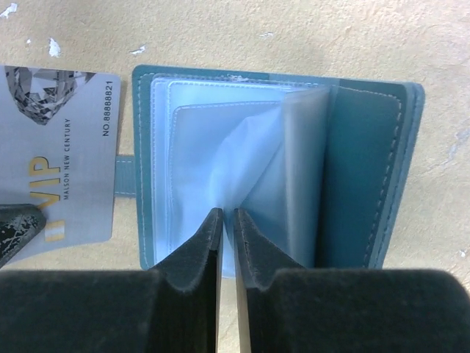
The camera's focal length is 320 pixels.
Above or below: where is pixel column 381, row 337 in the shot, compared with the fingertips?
below
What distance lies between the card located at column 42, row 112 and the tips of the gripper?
8.7 centimeters
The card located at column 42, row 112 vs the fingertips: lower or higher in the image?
higher
